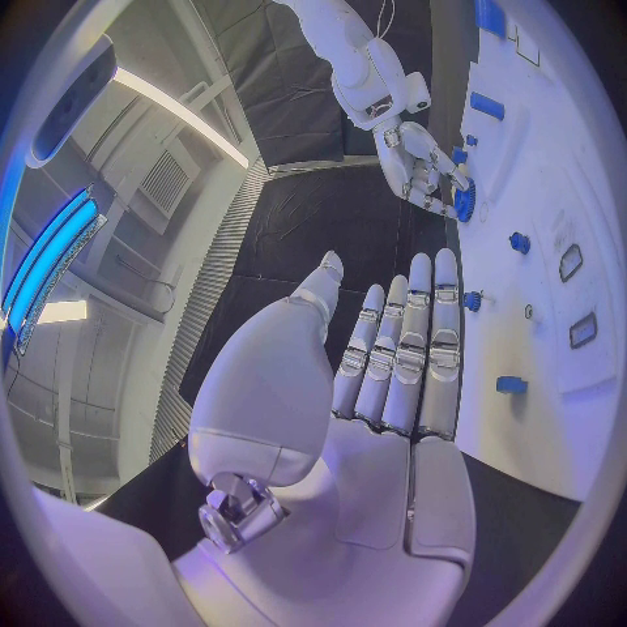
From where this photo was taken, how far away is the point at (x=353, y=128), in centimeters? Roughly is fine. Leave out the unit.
86
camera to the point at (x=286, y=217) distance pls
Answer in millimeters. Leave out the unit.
1033
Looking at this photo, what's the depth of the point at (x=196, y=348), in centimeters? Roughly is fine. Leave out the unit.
96
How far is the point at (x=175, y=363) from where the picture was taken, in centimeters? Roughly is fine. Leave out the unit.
108
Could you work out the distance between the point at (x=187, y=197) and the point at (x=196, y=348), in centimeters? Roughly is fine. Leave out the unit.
174
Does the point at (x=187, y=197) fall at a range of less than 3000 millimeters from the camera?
Yep
